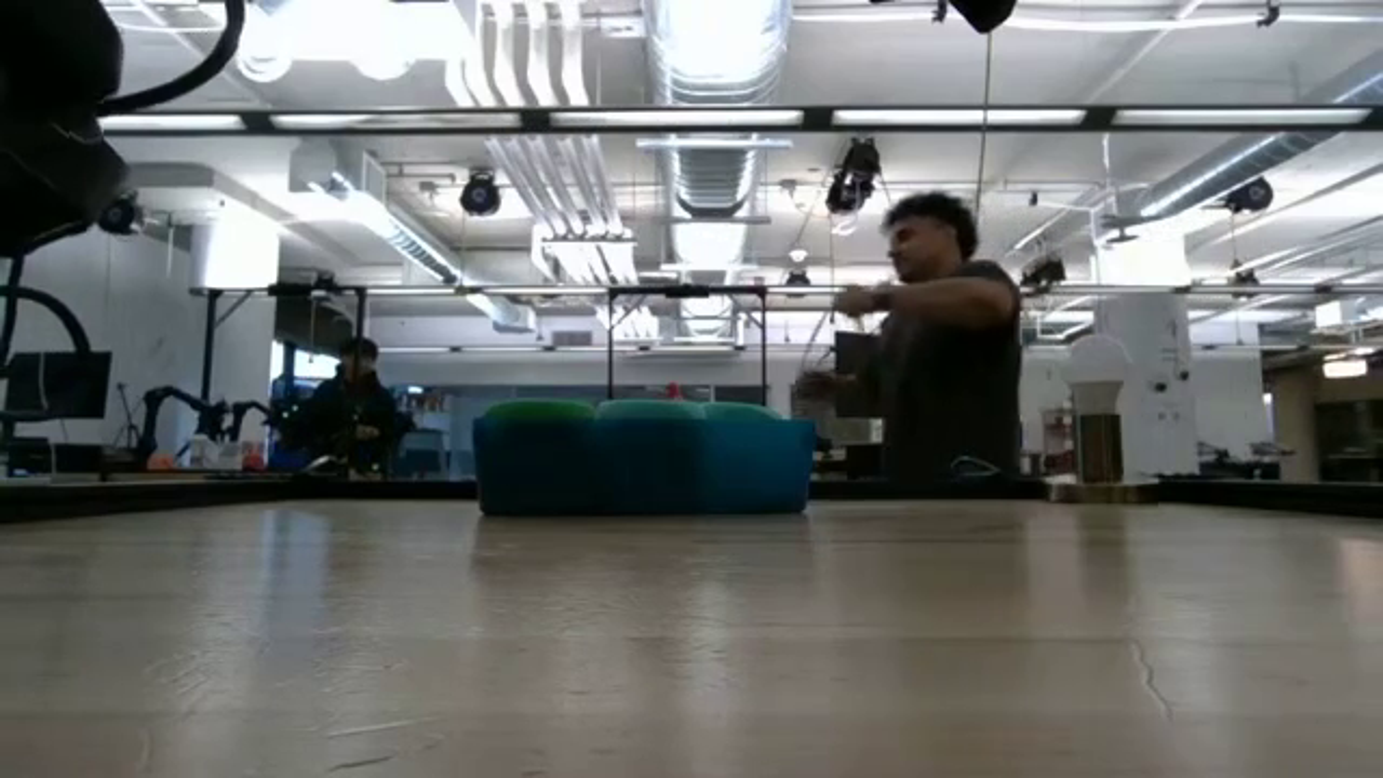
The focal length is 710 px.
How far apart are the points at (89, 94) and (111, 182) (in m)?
0.084
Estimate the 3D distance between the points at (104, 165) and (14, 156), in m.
0.026
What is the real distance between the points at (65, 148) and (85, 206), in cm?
1.9
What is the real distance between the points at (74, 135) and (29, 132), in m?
0.015
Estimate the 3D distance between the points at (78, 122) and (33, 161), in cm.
2.6
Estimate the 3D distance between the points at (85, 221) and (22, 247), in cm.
3.0
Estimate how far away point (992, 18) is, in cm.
41.8
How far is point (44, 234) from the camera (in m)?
0.245
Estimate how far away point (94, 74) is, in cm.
17.5
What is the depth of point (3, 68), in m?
0.188
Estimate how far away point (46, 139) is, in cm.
22.7
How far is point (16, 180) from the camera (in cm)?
22.8
